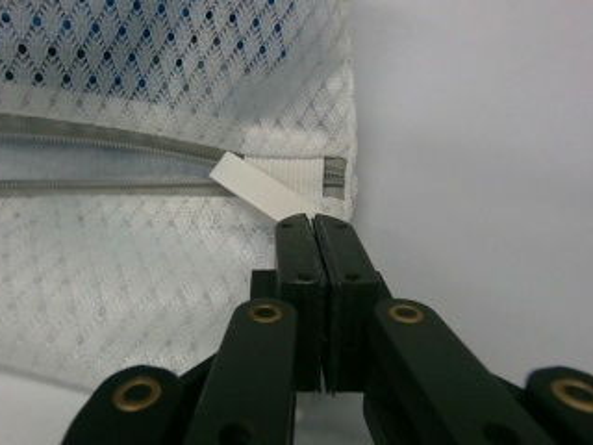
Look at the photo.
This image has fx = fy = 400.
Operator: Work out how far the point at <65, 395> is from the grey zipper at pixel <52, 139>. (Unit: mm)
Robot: 79mm
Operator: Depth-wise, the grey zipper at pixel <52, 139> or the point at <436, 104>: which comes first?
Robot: the grey zipper at pixel <52, 139>
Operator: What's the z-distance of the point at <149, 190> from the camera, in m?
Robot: 0.131m
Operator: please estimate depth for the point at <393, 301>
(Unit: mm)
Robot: 75mm
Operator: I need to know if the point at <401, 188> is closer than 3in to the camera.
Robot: no
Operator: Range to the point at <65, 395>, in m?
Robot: 0.102m
